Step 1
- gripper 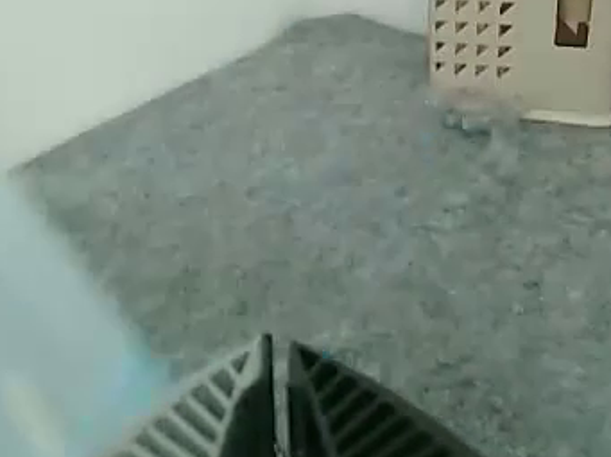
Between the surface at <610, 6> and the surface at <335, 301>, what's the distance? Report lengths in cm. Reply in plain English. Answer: Measured point to point, the surface at <610, 6> and the surface at <335, 301> are 25.4 cm apart.
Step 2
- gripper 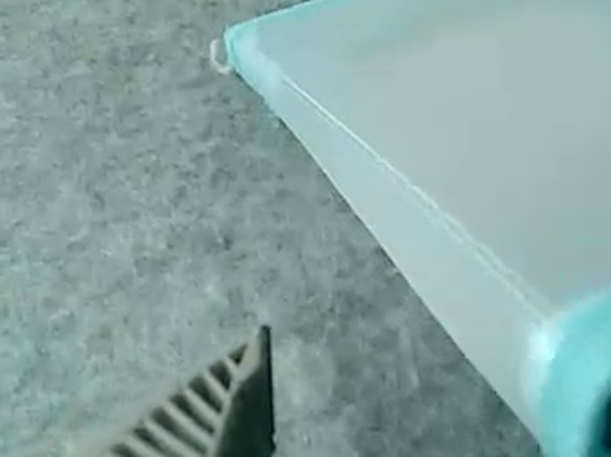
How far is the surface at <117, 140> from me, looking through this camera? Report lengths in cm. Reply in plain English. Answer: Looking through the camera, the surface at <117, 140> is about 28.3 cm away.
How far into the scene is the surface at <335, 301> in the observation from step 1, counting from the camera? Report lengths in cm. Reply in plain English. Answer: The scene depth at the surface at <335, 301> in the observation from step 1 is 38.3 cm.
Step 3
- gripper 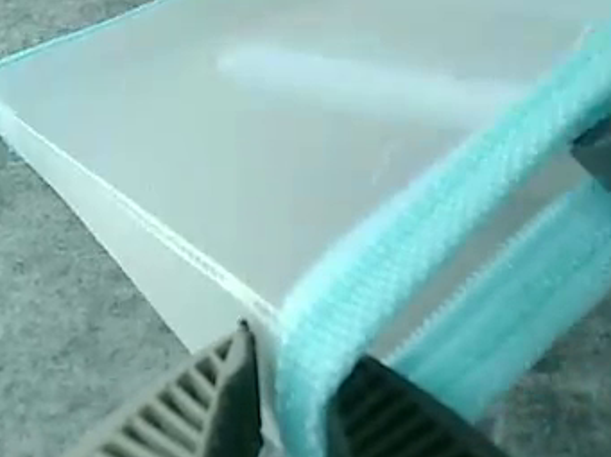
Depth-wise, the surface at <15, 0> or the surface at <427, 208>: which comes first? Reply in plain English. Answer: Of the surface at <15, 0> and the surface at <427, 208>, nearest the camera position is the surface at <427, 208>.
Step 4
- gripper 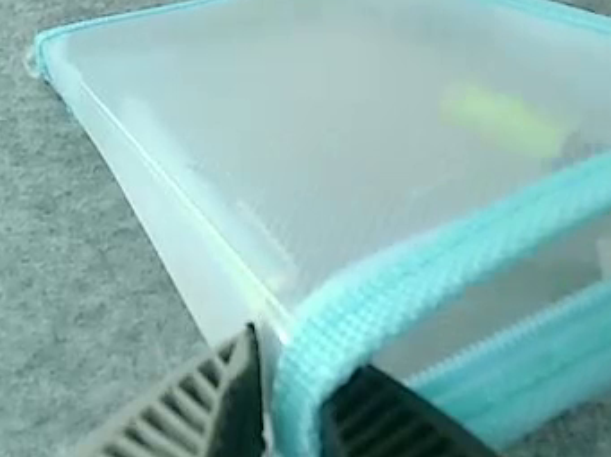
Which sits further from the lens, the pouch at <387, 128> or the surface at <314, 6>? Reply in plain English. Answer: For the surface at <314, 6> versus the pouch at <387, 128>, the deeper object is the surface at <314, 6>.
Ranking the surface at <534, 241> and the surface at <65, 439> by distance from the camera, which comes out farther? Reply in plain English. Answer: Of the two, the surface at <534, 241> and the surface at <65, 439>, the farther is the surface at <65, 439>.
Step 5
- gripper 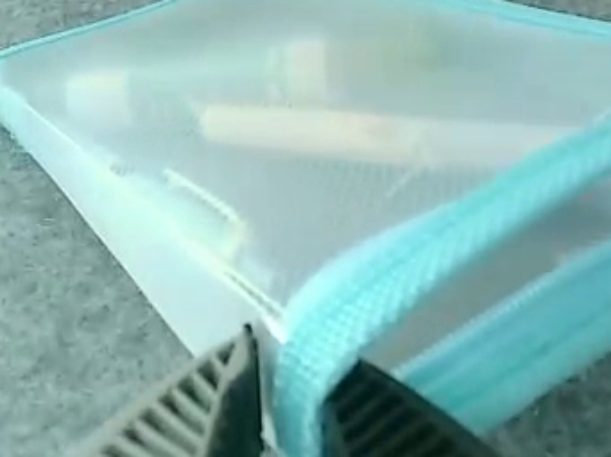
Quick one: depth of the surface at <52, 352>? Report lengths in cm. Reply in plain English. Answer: The distance between the lens and the surface at <52, 352> is 22.3 cm.
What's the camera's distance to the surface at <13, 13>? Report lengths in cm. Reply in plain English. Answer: In this image, the depth of the surface at <13, 13> is roughly 31.8 cm.
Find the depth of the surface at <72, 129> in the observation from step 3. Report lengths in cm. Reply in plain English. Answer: Measured from the camera, the surface at <72, 129> in the observation from step 3 is 20.9 cm away.
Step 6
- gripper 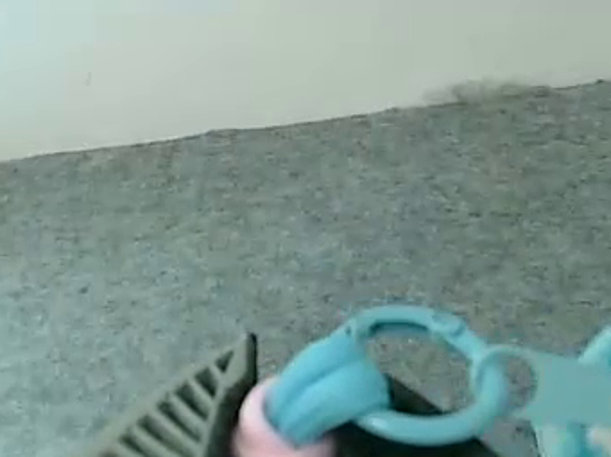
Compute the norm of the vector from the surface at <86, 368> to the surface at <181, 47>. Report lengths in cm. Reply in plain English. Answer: Straight-line distance, the surface at <86, 368> to the surface at <181, 47>: 23.2 cm.
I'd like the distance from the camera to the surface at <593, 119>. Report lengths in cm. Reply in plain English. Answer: The range from the camera to the surface at <593, 119> is 44.7 cm.
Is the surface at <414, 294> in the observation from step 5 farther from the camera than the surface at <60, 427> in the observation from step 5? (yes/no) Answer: no
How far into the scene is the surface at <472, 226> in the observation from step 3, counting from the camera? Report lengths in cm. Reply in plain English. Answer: The surface at <472, 226> in the observation from step 3 appears at a camera distance of 12.0 cm.
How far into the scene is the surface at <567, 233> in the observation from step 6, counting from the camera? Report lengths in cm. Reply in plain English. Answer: The depth of the surface at <567, 233> in the observation from step 6 is 37.8 cm.
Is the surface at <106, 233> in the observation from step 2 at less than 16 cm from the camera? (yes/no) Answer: no
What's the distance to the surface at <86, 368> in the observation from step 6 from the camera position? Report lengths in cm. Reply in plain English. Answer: The estimated depth of the surface at <86, 368> in the observation from step 6 from the camera is 36.1 cm.
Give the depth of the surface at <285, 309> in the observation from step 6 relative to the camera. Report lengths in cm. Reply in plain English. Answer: The camera is separated from the surface at <285, 309> in the observation from step 6 by 36.8 cm.
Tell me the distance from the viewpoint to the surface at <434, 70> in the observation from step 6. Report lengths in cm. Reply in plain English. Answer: The distance from the camera to the surface at <434, 70> in the observation from step 6 comes out to 49.9 cm.
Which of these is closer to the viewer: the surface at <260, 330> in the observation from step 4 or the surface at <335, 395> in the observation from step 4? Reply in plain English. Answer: Between the surface at <335, 395> in the observation from step 4 and the surface at <260, 330> in the observation from step 4, the nearer to the camera turns out to be the surface at <335, 395> in the observation from step 4.
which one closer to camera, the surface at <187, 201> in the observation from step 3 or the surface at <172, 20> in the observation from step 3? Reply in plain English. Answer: Of the two, the surface at <187, 201> in the observation from step 3 and the surface at <172, 20> in the observation from step 3, the one nearest the camera is the surface at <187, 201> in the observation from step 3.
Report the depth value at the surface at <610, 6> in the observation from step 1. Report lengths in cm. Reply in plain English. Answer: Measured from the camera, the surface at <610, 6> in the observation from step 1 is 47.4 cm away.
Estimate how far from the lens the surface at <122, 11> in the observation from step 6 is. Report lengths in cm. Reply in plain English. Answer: As far as I can tell, the surface at <122, 11> in the observation from step 6 is 50.5 cm from the camera.
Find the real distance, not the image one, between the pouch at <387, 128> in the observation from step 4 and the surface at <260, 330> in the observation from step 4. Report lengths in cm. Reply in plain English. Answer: The vector from the pouch at <387, 128> in the observation from step 4 to the surface at <260, 330> in the observation from step 4 has a length of 7.5 cm.
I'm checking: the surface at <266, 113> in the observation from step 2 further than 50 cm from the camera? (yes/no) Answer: no
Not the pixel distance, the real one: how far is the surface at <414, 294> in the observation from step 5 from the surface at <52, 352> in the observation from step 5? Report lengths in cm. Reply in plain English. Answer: The straight-line distance between the surface at <414, 294> in the observation from step 5 and the surface at <52, 352> in the observation from step 5 is 13.7 cm.
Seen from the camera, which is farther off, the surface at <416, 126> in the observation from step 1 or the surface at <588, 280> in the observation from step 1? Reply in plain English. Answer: Of the surface at <416, 126> in the observation from step 1 and the surface at <588, 280> in the observation from step 1, the camera is farther from the surface at <416, 126> in the observation from step 1.
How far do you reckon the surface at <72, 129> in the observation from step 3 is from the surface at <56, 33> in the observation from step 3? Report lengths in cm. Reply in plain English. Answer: The direct distance between the surface at <72, 129> in the observation from step 3 and the surface at <56, 33> in the observation from step 3 works out to 9.4 cm.
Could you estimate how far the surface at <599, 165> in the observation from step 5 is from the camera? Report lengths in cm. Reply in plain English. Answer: Relative to the camera, the surface at <599, 165> in the observation from step 5 sits at a depth of 13.1 cm.
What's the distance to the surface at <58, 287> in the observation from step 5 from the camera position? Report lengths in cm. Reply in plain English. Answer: The depth of the surface at <58, 287> in the observation from step 5 is 23.6 cm.
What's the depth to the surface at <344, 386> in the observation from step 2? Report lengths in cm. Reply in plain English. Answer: Relative to the camera, the surface at <344, 386> in the observation from step 2 sits at a depth of 22.7 cm.
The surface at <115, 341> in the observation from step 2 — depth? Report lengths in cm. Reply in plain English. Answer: The depth of the surface at <115, 341> in the observation from step 2 is 24.7 cm.
